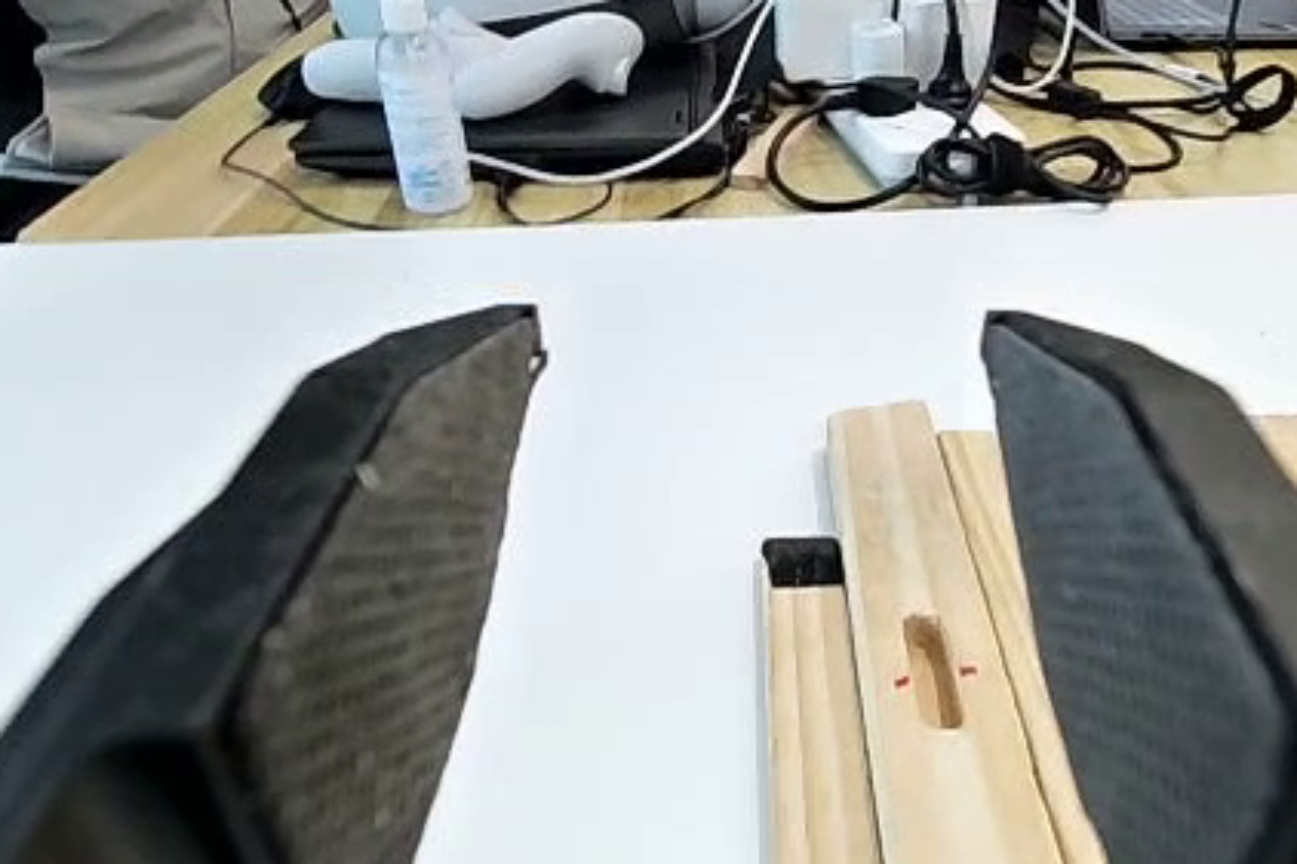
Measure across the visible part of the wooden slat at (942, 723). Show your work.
Real span ~ 3.6 cm
Edge pixels: (867, 742), (1016, 705)
Span in pixels = sqrt((1016 - 867)**2 + (742 - 705)**2) = 154 px
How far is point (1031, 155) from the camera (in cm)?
50.9
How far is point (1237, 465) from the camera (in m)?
0.065
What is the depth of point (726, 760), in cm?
22.8
